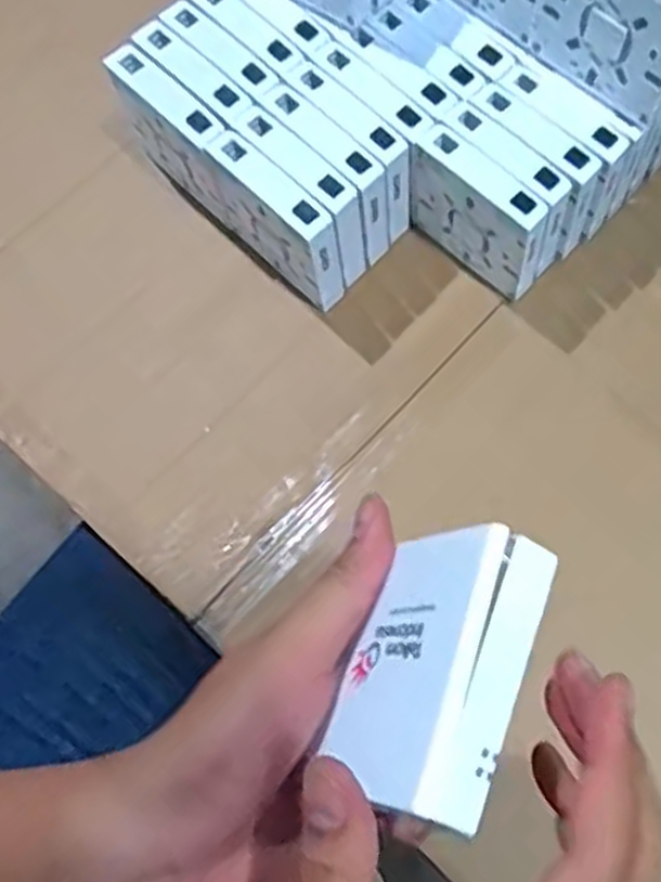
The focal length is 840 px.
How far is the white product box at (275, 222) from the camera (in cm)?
50.8
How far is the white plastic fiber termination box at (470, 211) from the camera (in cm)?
51.5
